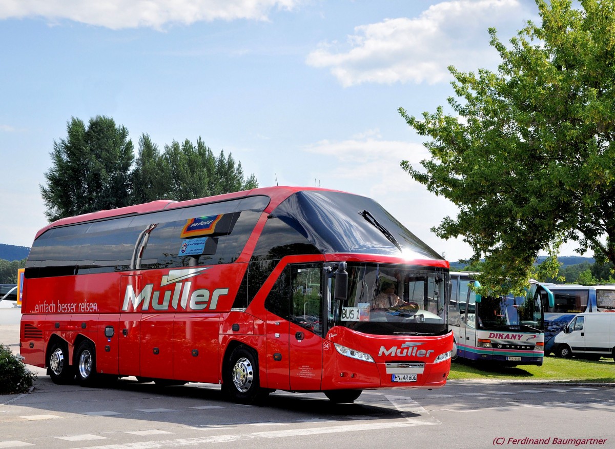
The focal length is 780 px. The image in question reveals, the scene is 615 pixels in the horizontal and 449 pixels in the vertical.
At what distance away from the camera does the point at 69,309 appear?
18.8 metres

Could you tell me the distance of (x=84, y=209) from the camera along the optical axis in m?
56.5

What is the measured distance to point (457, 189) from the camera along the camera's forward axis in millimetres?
23406

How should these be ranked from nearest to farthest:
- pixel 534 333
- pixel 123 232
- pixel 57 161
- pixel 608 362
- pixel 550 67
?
pixel 123 232 → pixel 550 67 → pixel 534 333 → pixel 608 362 → pixel 57 161

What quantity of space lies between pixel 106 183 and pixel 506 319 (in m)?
37.7

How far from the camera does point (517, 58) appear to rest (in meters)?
24.5

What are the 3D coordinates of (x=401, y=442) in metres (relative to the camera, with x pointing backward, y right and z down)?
(-9.45, 1.14, 2.65)

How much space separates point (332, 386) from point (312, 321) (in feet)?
3.54

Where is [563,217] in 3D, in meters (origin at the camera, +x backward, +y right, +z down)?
(-21.66, 7.13, -0.19)

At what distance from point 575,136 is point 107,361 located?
43.8ft

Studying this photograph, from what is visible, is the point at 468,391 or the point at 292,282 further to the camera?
the point at 468,391

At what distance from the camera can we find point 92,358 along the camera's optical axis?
17812 millimetres

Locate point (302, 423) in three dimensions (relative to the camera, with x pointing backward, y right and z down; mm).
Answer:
(-11289, -71, 2881)

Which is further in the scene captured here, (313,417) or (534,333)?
(534,333)

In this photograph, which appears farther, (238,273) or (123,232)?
(123,232)

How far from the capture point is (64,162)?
5716 centimetres

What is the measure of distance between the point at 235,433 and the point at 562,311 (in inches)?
1597

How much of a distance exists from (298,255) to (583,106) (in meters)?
12.4

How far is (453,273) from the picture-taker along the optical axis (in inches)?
1124

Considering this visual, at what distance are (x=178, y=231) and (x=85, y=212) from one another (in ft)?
137

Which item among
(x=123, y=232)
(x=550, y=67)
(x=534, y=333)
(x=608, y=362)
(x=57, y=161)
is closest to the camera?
(x=123, y=232)

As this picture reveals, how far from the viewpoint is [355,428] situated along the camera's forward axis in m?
10.8

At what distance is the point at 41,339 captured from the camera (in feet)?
64.3
